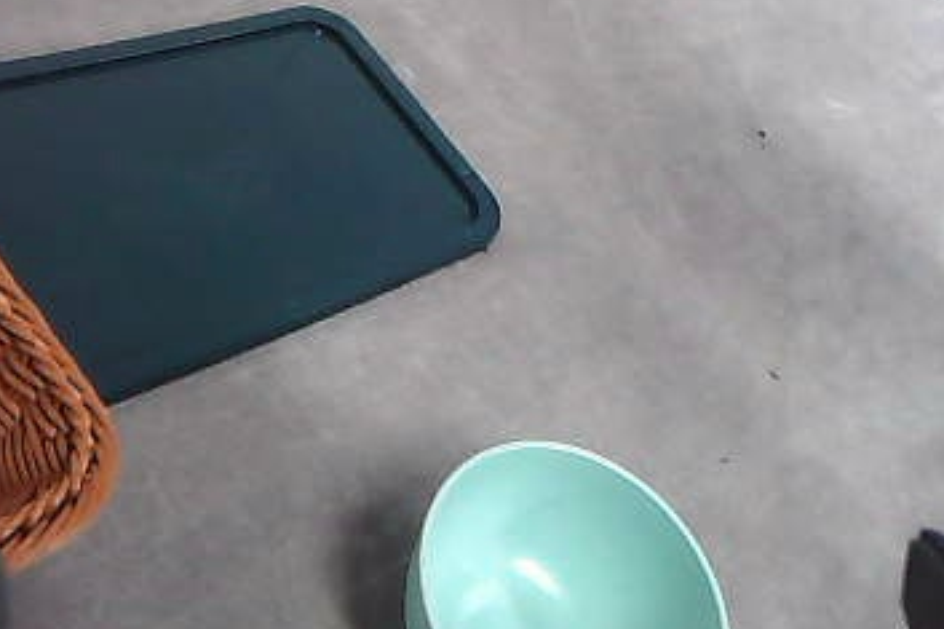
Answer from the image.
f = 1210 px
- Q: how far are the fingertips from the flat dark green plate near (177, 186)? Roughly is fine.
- About 42 cm from the flat dark green plate near (177, 186).
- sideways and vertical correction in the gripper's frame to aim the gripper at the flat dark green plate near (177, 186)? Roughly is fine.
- To line the gripper up with the flat dark green plate near (177, 186) in its own frame, it should move 12 cm left and 7 cm down.
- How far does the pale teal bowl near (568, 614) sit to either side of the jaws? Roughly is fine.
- Best guess: 4 cm right.
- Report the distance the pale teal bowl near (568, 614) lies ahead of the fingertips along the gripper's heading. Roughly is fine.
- Roughly 28 cm.
